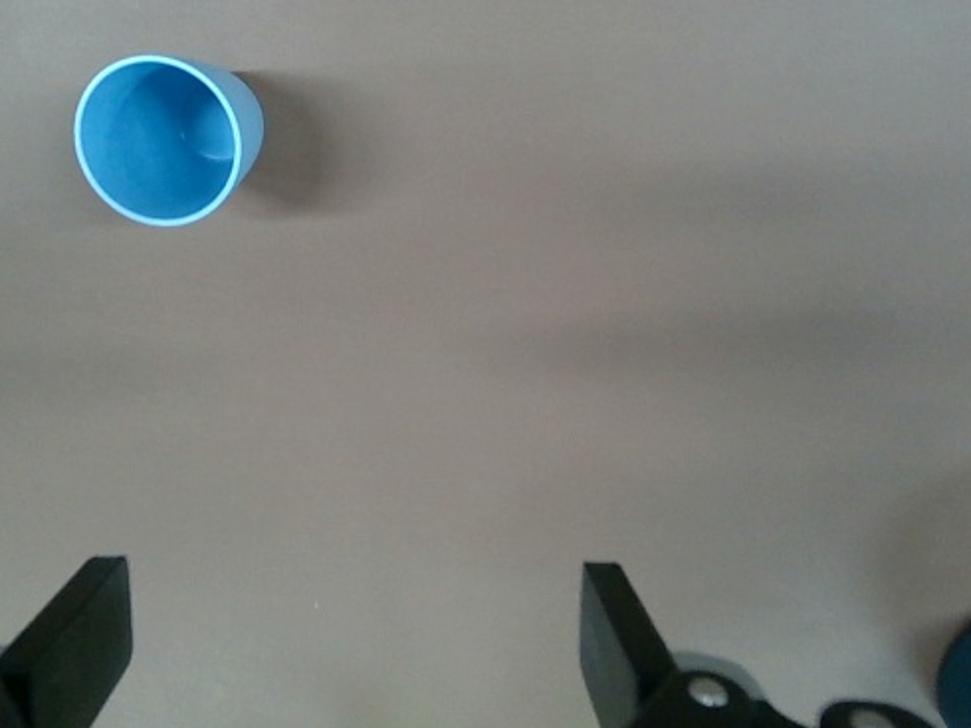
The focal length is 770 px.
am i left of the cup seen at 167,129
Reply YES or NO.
NO
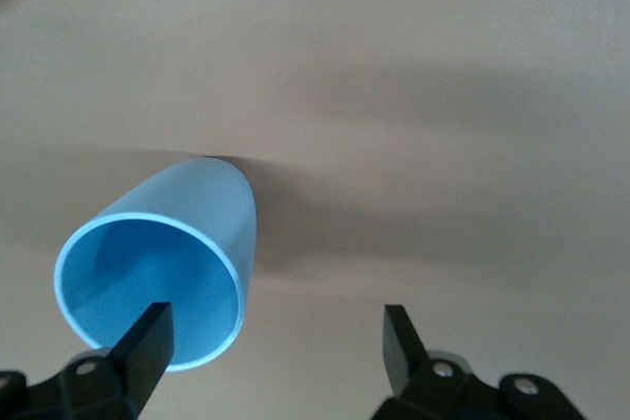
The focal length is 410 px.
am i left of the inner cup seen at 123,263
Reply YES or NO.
NO
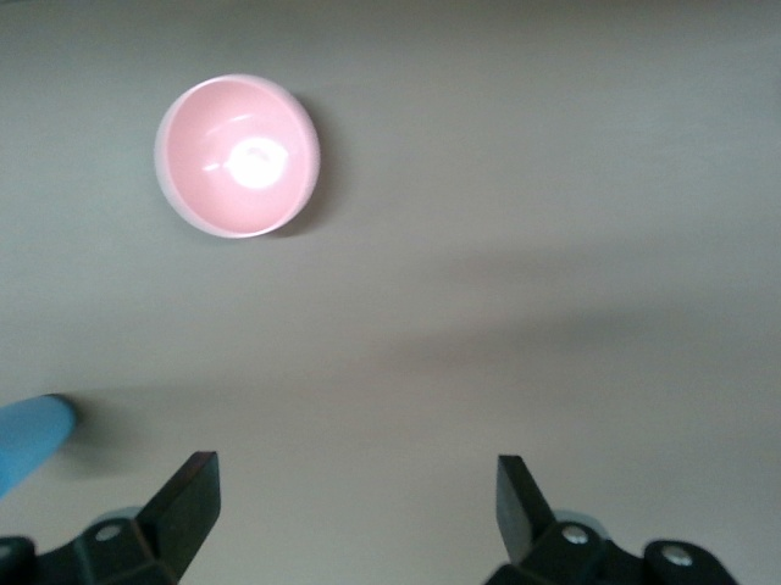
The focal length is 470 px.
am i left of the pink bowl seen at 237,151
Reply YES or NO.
NO
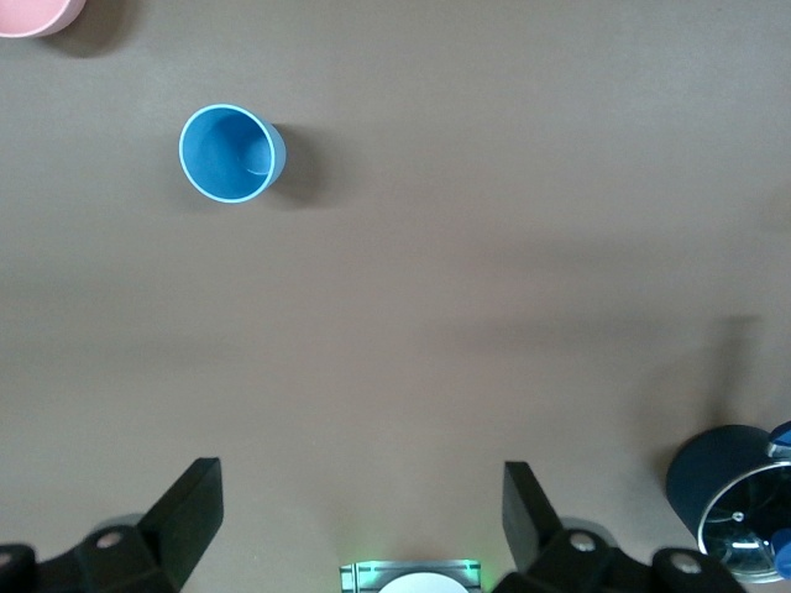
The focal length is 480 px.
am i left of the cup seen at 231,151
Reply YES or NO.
NO
